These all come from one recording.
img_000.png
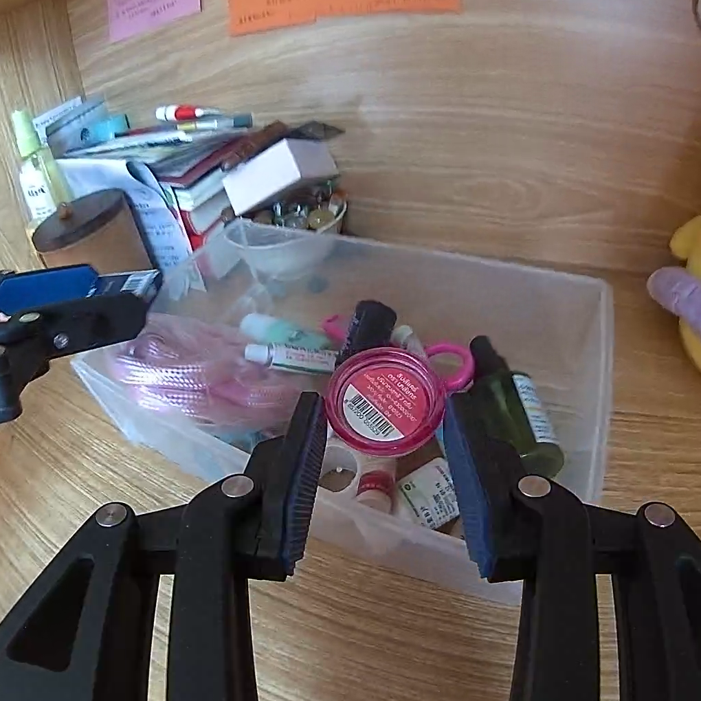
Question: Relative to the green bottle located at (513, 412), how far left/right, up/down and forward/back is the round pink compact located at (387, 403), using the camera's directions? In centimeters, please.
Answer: Left: 6.0 cm, then up: 2.2 cm, then back: 6.5 cm

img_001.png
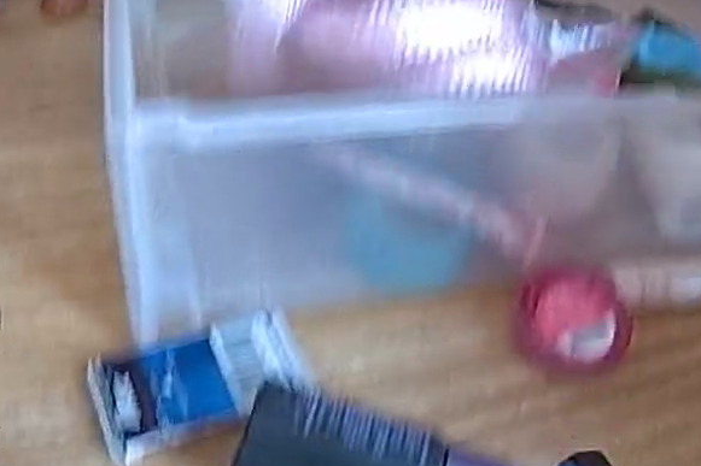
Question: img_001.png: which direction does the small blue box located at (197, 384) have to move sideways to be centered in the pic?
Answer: Right

